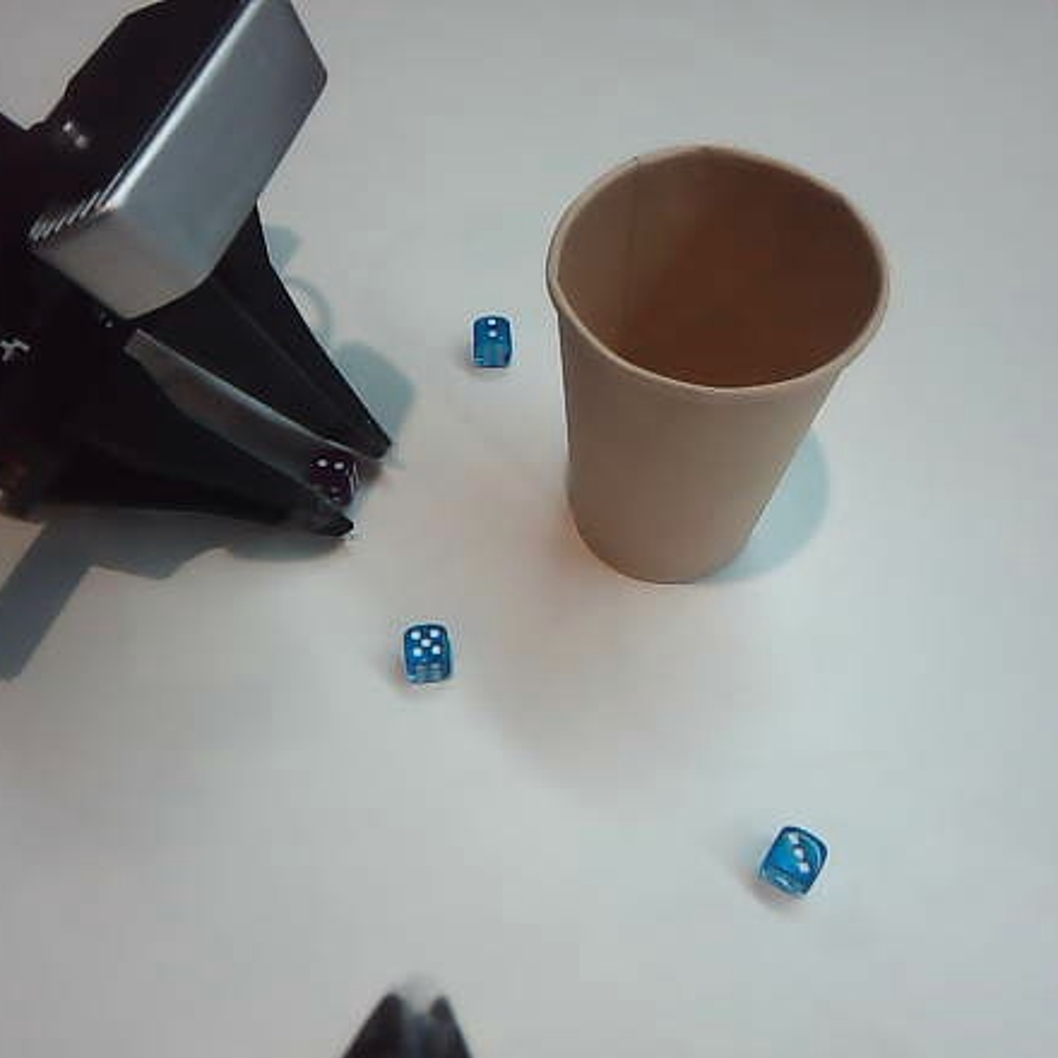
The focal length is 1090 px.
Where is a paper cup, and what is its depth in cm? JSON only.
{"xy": [720, 282], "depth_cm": 28.4}
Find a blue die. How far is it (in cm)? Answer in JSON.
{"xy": [794, 864], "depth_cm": 25.3}
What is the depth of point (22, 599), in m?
0.30
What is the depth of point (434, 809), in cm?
27.1
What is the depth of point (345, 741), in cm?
28.0
